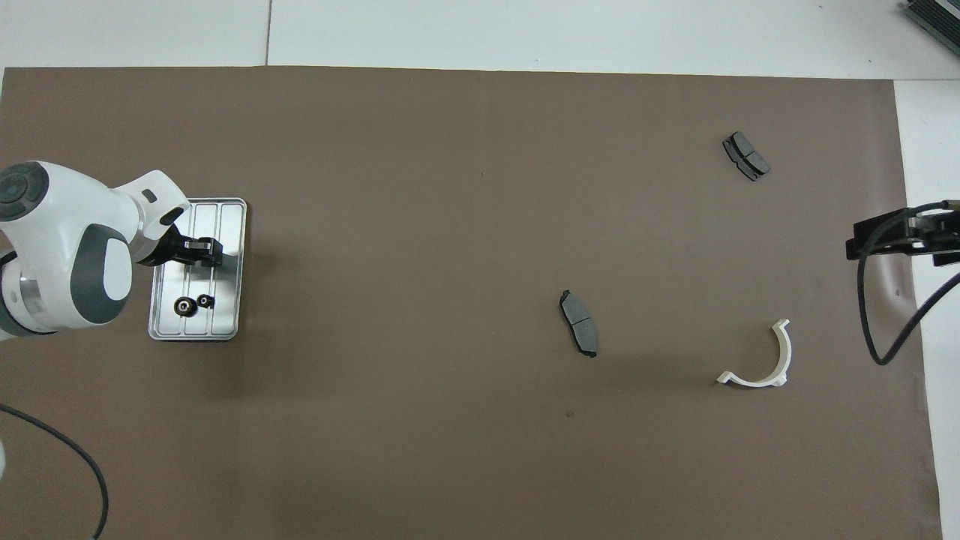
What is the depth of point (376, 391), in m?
0.852
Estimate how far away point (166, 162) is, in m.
0.898
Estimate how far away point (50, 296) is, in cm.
53.6
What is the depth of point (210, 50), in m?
0.934
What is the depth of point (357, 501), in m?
0.825
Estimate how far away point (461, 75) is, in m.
0.930
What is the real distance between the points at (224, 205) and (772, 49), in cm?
102.4
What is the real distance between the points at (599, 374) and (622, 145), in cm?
40.6
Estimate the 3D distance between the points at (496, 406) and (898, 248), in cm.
57.4
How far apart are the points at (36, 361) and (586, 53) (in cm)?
108.2
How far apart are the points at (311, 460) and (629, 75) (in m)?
0.863
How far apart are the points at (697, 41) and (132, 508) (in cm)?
124.5
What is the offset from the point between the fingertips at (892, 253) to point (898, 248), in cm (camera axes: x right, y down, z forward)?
-4.4, -0.2, -6.1
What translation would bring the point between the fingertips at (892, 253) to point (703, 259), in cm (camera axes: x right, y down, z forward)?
-5.2, -0.1, 34.4
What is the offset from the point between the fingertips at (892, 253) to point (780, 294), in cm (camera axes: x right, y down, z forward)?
7.8, 6.0, 33.8
